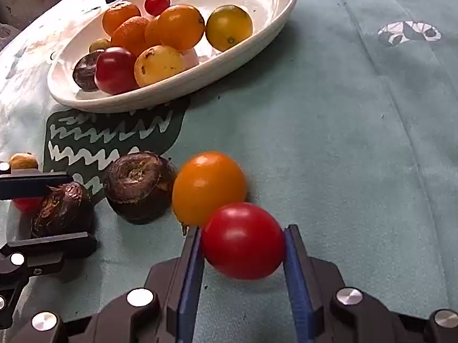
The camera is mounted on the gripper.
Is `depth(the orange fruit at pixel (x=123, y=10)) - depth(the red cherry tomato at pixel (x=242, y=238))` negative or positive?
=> Positive
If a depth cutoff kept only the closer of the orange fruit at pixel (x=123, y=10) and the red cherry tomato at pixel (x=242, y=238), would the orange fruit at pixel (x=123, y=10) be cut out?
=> Yes
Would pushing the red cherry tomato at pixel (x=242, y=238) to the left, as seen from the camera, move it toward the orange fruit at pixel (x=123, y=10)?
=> Yes
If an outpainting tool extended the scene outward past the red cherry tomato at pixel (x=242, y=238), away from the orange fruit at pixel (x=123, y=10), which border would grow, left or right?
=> Right
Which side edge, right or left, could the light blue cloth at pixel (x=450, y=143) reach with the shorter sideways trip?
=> Right
